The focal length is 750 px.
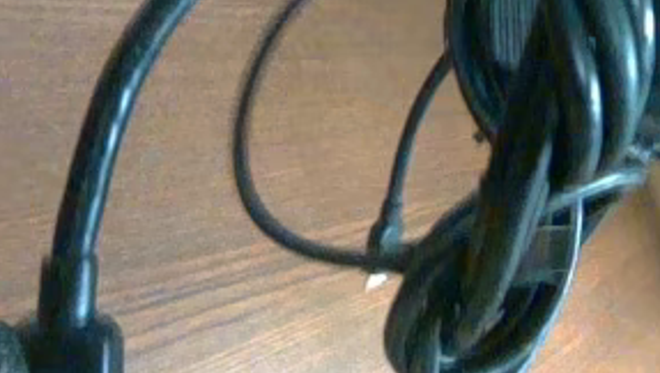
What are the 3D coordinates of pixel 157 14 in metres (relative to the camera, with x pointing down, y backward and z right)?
(-0.026, -0.115, -0.026)

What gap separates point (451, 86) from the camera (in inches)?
25.28

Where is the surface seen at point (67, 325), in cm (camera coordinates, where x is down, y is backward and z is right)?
(1.9, -10.8, -3.5)

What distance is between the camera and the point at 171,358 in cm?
37.5

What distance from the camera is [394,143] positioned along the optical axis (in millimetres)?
559

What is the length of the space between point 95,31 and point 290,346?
0.202 meters

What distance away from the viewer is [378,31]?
0.596 metres

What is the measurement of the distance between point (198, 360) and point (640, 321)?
525 mm

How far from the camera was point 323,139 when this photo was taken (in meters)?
0.504

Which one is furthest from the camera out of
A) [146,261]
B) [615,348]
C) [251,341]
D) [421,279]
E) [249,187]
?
[615,348]

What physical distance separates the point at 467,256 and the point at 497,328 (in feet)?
0.102

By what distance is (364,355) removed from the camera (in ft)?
1.518

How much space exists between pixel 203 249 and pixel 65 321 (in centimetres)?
30.2

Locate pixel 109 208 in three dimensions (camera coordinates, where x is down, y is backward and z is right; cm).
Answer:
(1.0, -37.8, -10.6)

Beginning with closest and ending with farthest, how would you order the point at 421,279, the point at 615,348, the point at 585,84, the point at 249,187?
the point at 585,84
the point at 421,279
the point at 249,187
the point at 615,348

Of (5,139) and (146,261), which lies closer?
(5,139)

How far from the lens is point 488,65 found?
161 mm

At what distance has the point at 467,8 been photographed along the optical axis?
162 millimetres

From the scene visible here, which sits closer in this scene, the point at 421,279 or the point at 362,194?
the point at 421,279

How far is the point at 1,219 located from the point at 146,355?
0.090 metres

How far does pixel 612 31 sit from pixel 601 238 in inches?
27.08

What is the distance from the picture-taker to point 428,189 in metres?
0.569

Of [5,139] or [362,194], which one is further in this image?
[362,194]
